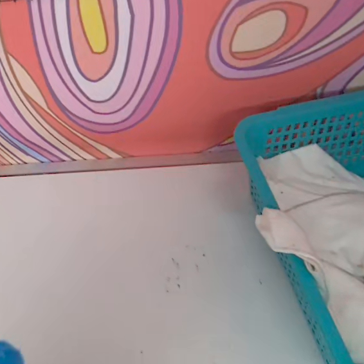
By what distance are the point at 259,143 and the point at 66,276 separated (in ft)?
0.983

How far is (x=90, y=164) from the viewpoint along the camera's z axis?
0.707m

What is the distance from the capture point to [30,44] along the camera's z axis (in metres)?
0.551

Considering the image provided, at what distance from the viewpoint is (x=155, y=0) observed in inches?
21.53

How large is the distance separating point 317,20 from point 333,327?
0.334 meters

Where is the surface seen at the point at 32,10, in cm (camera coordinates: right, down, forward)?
(-18.2, -20.1, 51.8)

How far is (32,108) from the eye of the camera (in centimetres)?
62.5

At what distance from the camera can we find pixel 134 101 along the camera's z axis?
0.651 meters

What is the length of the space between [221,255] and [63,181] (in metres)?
0.249

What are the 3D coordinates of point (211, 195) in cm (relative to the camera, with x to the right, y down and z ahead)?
(3.4, 1.8, 67.8)

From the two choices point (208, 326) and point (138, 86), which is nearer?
point (208, 326)

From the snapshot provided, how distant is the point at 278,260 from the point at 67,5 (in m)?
0.401

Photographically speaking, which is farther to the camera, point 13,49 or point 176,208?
point 176,208

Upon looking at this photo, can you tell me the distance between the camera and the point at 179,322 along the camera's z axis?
0.561 metres

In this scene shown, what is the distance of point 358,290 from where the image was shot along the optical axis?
0.564 meters

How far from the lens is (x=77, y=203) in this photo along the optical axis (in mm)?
646

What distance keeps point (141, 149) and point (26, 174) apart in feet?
0.624

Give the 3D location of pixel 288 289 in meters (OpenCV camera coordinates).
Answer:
(0.118, 0.124, 0.605)

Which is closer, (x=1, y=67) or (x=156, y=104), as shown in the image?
(x=1, y=67)

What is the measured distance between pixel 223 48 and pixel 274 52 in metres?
0.064

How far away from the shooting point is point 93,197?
657 millimetres
